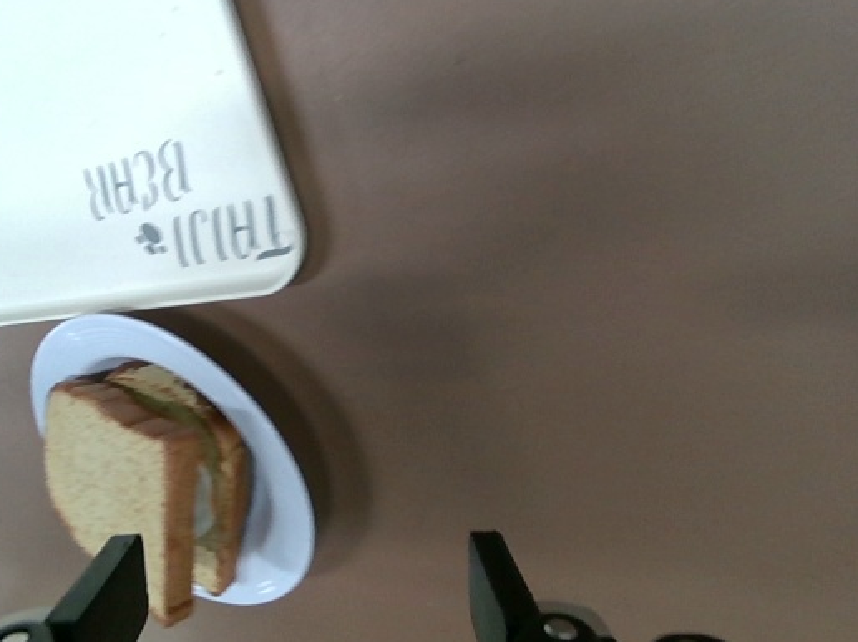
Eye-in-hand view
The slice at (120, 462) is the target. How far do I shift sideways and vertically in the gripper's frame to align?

116mm to the left; 44mm down

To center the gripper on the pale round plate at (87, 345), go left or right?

Left

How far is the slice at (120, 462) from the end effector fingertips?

227mm

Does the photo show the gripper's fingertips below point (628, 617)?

No

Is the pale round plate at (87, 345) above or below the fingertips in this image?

Above

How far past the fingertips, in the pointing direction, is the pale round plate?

229mm

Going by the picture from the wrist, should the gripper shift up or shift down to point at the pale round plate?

Up

